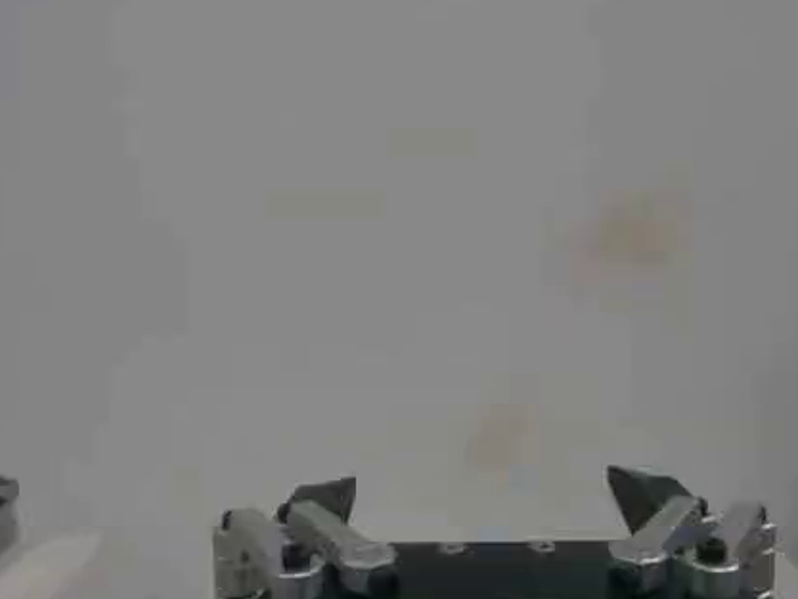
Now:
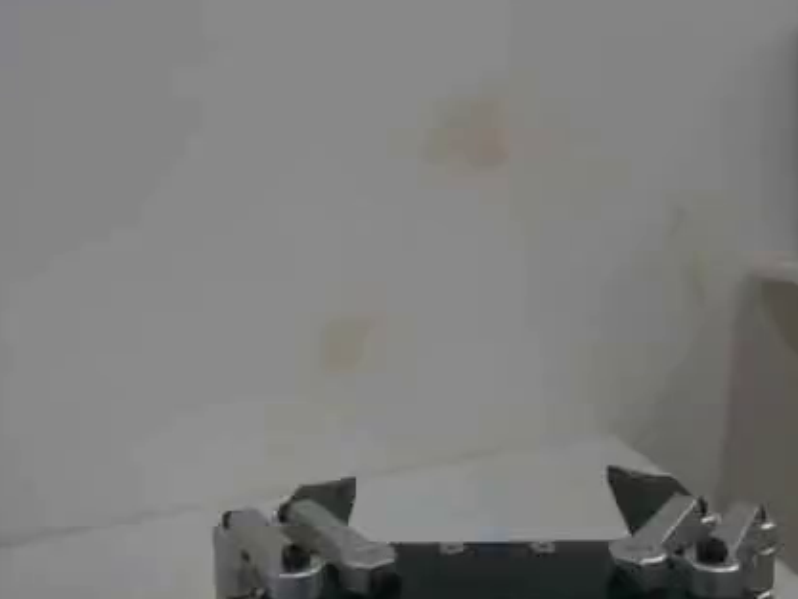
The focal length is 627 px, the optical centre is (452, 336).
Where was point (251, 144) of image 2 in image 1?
[415, 249]
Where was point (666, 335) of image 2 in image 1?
out of view
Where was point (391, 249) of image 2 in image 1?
[545, 350]
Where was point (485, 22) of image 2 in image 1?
[647, 125]
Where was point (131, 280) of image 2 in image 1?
[298, 376]
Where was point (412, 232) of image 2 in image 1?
[567, 334]
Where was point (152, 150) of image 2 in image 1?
[324, 256]
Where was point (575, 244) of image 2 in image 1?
[737, 346]
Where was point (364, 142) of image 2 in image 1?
[523, 246]
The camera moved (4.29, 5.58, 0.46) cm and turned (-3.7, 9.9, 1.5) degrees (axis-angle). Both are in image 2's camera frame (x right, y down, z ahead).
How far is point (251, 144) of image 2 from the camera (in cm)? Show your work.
Same point in image 1: (415, 249)
Lens distortion: small
Without the rotation = (415, 249) rotated by (3.7, -9.9, -1.5) degrees = (300, 207)
Parallax in y = 207 − 144 = 63 px
Pixels from centre = 207 − 336 = -129 px
Depth = (focal length × move down − pixels from centre × move ahead) / parallax = (627 × 5.58 − (-129) × 0.46) / 63 = (3498.66 − (-59.34)) / 63 = 3558 / 63 = 56.5 cm
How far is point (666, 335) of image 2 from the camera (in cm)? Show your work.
Same point in image 1: out of view, so can't triangulate
Depth ≈ 65.8 cm
